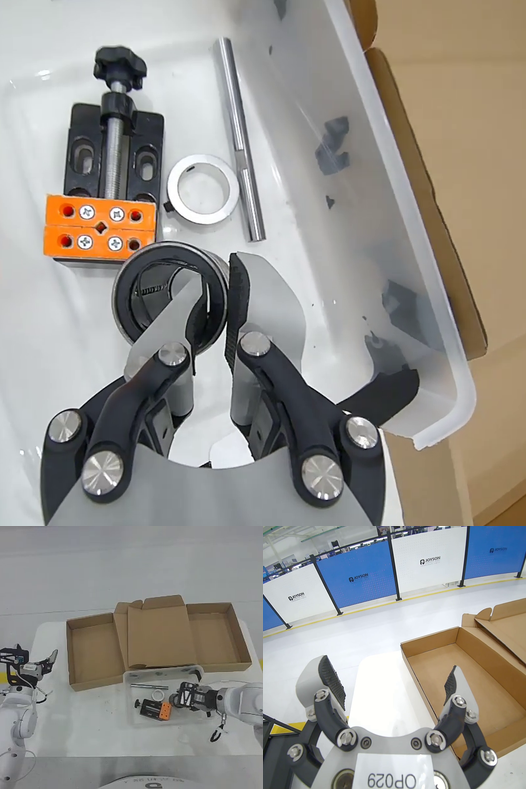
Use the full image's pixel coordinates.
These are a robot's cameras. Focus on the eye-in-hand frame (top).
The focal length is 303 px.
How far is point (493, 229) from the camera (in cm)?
20.8
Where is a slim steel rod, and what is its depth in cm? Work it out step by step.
Pixel: (237, 136)
Edges: (222, 37), (257, 241)
Span in the image = sqrt((257 - 222)**2 + (241 - 37)**2) = 207 px
Physical span ~ 15.7 cm
Depth = focal length * physical span / span in the image = 303 * 15.7 / 207 = 23.0 cm
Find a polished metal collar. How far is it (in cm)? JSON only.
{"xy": [229, 196], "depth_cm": 21.6}
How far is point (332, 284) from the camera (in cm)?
22.2
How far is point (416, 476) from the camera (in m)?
0.22
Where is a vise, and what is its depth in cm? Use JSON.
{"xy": [111, 180], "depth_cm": 18.8}
